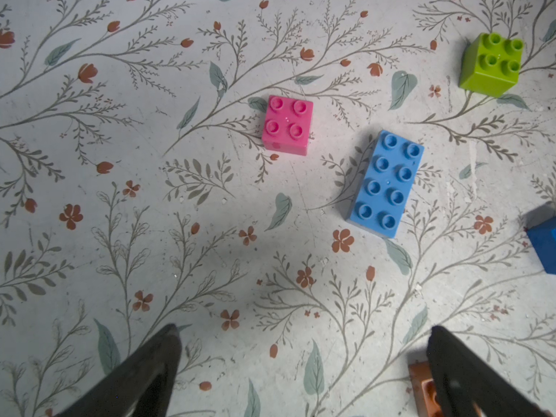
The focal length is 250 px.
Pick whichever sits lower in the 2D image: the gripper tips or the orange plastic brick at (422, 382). The orange plastic brick at (422, 382).
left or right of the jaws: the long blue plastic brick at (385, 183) Right.
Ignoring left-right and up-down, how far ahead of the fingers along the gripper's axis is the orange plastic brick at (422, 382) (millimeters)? 24 millimeters.
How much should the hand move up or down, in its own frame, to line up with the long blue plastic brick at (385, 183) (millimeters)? 23 millimeters up.
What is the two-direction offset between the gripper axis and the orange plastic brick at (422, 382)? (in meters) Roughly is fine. 0.07 meters to the right, then 0.07 meters down.
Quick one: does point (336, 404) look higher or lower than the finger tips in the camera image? Lower.
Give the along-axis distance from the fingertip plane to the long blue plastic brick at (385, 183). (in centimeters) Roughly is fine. 9 centimeters.
